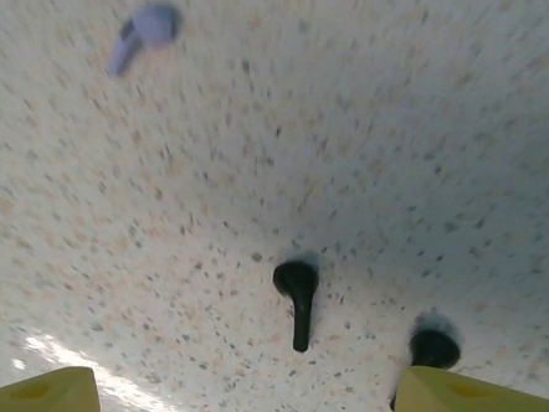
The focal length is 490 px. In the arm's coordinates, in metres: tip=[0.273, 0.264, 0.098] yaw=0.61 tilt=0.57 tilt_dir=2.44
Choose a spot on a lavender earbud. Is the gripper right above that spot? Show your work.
Lavender earbud: pixel (153, 25)
Where the gripper would land: (282, 324)
Error right in the image ≈ -0.048 m
Error up in the image ≈ 0.115 m
Image right, in the arm's axes = (cos(yaw), sin(yaw)) = (cos(0.61), sin(0.61)) = (0.820, 0.573)
Image up, in the arm's axes = (-sin(yaw), cos(yaw)) = (-0.573, 0.820)
Move = error right · image right + error up · image up = -0.048 · (0.820, 0.573) + 0.115 · (-0.573, 0.820) = (-0.105, 0.067) m
Target = tip + move = (0.273, 0.264) + (-0.105, 0.067) = (0.168, 0.331) m
Length of the move = √((-0.105)² + 0.067²) = 0.125 m
Lined up (within 0.02 m)? 0.125 ≥ 0.02, so no
